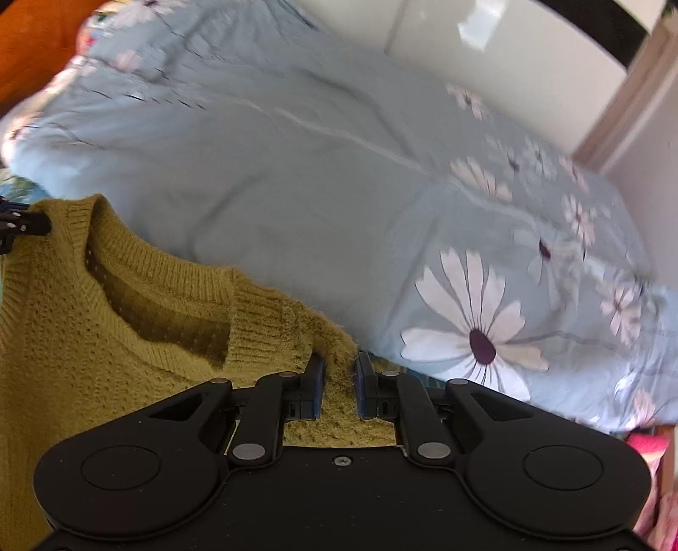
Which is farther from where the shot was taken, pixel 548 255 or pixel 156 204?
pixel 548 255

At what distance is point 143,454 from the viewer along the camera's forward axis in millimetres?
48

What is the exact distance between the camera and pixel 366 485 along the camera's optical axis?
4.9 centimetres

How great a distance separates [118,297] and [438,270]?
0.32m

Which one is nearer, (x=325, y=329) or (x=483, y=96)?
(x=325, y=329)

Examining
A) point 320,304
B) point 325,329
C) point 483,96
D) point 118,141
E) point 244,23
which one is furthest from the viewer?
point 483,96

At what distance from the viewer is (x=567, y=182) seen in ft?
2.46

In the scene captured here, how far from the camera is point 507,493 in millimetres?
41

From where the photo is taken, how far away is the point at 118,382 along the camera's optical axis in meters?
0.15

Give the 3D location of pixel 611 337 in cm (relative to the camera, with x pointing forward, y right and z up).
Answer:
(35.8, 41.5, -8.2)

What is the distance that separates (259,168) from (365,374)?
1.246 feet

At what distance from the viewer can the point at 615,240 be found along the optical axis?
646 mm

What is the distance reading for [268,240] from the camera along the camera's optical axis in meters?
0.35

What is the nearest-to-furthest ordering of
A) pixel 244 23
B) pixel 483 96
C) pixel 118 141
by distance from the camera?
pixel 118 141
pixel 244 23
pixel 483 96

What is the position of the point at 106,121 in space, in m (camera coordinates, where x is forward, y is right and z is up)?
(0.404, -0.446, 0.306)

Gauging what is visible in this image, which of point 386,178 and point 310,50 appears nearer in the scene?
point 386,178

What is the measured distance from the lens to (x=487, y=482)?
0.04m

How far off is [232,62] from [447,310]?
0.81m

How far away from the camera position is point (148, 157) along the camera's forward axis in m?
0.38

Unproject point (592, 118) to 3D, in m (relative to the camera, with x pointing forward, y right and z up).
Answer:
(0.952, 1.126, 0.757)

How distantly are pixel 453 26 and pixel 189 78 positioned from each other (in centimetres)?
106.1

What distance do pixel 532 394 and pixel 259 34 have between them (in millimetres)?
1177

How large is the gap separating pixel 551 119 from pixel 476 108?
579mm
